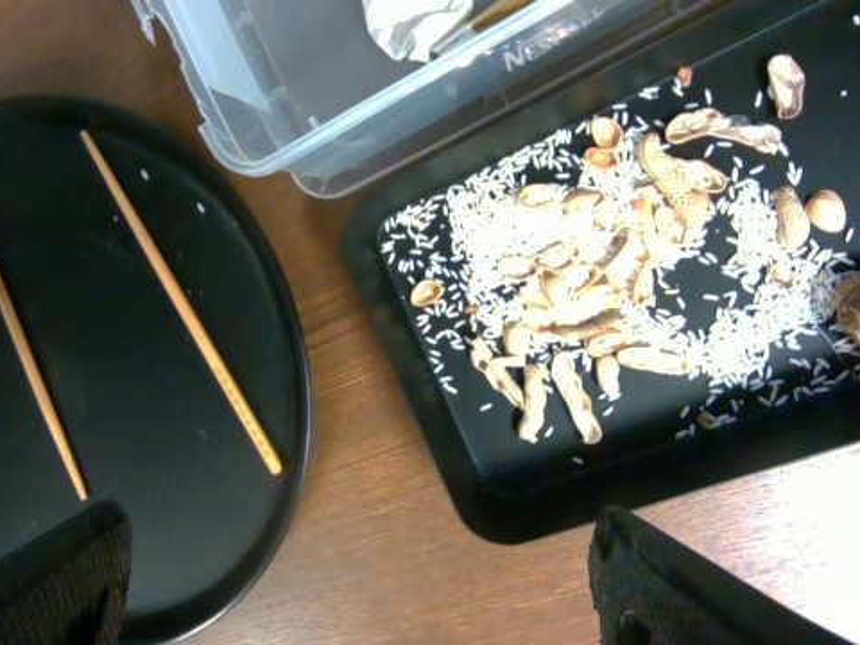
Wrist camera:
Measured against the claw, the shallow tray @ (527,490) lies right.
Compared with the fingertips, the round black tray @ (165,450) sits off to the side by one hundred twenty-four millimetres to the left.
The side-to-side move that centers the gripper on the chopstick @ (244,412) is sixty-nine millimetres to the left.
The gripper's remaining advance to be level with the round black tray @ (165,450) is two hundred thirty-one millimetres.
